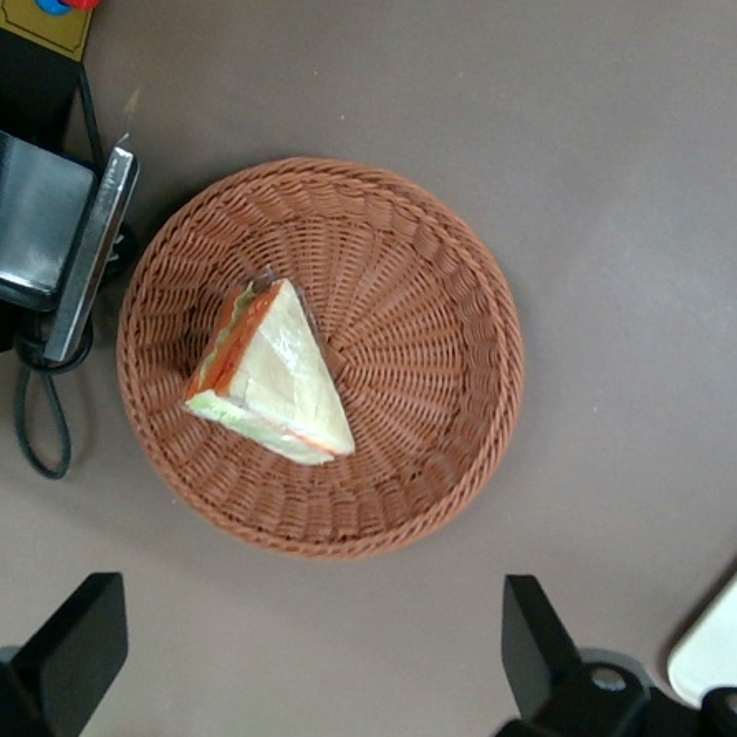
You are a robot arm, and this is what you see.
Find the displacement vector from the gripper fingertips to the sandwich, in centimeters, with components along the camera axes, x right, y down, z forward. (-5.1, -5.4, 25.0)
